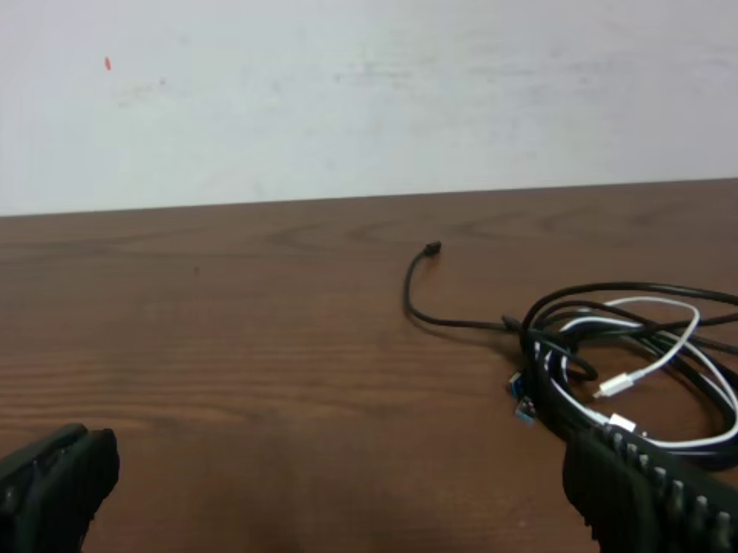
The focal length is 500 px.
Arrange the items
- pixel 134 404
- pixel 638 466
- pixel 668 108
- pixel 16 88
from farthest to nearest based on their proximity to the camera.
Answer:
1. pixel 668 108
2. pixel 16 88
3. pixel 134 404
4. pixel 638 466

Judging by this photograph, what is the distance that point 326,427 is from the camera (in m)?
0.31

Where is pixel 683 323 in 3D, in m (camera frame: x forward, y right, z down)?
(0.377, 0.231, 0.035)

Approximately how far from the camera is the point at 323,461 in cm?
28.9

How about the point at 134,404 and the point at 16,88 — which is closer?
the point at 134,404

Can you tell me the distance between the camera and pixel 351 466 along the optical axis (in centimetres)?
28.6

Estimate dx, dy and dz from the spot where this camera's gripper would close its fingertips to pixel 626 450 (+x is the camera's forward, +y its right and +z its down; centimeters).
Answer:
(-1.0, 4.9, -0.5)

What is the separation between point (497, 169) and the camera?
23.97 inches

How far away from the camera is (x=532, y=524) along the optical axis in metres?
0.26

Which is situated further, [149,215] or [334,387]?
[149,215]

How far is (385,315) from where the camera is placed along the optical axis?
1.344ft

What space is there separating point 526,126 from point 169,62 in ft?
1.31

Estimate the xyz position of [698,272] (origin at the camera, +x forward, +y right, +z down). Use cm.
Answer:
(46.1, 29.5, -0.3)

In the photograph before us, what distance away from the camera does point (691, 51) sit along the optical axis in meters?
0.57

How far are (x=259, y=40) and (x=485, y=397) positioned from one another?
0.41m

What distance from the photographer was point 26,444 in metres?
0.30

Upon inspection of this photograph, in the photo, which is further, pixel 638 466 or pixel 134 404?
pixel 134 404

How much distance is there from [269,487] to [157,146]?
1.394 feet

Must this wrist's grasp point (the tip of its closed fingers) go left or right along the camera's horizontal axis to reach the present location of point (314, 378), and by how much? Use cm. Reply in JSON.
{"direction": "left", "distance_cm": 3.3}

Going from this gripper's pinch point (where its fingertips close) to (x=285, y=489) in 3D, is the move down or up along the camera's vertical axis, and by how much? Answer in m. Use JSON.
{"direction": "down", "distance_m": 0.084}

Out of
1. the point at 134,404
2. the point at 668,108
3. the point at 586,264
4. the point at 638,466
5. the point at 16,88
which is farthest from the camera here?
the point at 668,108

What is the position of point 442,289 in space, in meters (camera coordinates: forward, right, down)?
(0.442, 0.063, 0.011)

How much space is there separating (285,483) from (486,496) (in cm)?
11.0

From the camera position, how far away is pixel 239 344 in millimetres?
380

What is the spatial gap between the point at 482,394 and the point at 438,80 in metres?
0.36

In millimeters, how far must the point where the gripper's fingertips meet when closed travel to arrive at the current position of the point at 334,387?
250

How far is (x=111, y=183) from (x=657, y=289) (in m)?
0.57
